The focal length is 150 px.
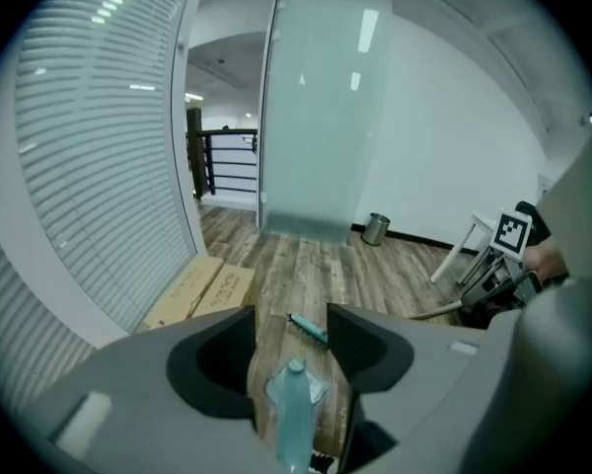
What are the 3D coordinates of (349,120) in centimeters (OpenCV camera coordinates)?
(40.4, -85.5, 89.5)

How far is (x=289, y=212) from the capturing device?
4.539 ft

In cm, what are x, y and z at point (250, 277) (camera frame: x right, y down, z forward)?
(-15.3, 13.8, 47.5)

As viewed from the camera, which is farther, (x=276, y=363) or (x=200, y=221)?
(x=200, y=221)

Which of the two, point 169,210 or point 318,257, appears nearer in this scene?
point 169,210

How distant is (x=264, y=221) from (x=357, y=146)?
1.08 metres

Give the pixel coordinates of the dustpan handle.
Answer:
(293, 420)

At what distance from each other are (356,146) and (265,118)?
0.75 meters

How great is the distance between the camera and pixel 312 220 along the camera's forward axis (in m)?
1.39

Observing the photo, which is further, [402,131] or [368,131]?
[402,131]

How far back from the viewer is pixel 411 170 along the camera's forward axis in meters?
1.26

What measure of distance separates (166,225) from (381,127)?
1740 millimetres

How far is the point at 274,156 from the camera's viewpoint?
44.66 inches

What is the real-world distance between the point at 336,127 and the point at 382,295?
1.31 meters

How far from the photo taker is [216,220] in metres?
1.54

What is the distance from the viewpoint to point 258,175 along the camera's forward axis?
1.24 meters

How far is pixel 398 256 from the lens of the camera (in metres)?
1.43

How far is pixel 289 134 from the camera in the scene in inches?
40.31
